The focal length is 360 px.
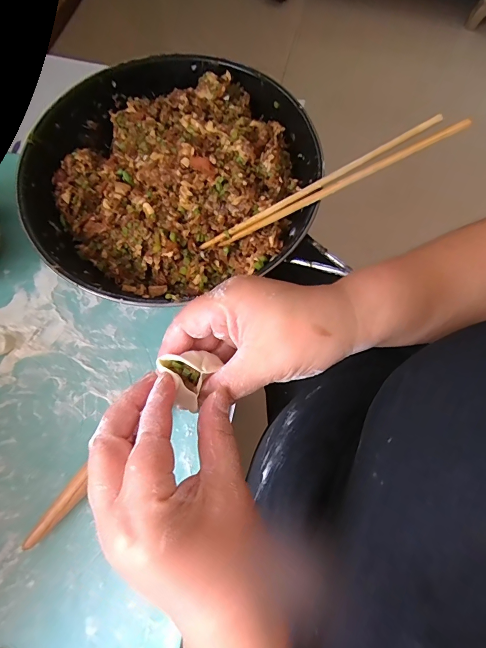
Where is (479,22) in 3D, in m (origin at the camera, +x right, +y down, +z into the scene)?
(1.016, -1.293, 1.543)

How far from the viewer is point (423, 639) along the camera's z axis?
134mm

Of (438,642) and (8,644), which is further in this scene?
(8,644)

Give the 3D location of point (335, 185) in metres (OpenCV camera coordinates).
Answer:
(0.089, -0.133, 0.345)

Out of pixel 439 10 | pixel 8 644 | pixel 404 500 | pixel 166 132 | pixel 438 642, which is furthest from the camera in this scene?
pixel 439 10

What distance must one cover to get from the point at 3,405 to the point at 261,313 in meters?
0.329

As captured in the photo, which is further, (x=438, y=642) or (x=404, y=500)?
(x=404, y=500)

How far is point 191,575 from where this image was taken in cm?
14.6

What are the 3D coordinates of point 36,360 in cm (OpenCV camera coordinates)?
(-22.6, 4.0, 39.2)

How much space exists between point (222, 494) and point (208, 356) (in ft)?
0.257

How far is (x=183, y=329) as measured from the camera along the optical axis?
209 millimetres

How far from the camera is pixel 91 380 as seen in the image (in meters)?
0.386

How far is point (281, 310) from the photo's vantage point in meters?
0.196

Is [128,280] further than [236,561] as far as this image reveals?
Yes

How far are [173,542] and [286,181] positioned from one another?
363 mm

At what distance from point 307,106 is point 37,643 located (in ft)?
8.678

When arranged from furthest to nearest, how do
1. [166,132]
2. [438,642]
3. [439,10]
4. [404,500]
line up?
[439,10] > [166,132] > [404,500] > [438,642]

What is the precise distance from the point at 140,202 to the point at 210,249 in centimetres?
8.9

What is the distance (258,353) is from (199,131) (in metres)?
0.313

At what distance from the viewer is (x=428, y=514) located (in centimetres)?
15.8

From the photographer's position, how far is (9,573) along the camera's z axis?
1.060ft

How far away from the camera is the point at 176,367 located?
8.20 inches

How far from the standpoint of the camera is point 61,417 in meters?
0.372
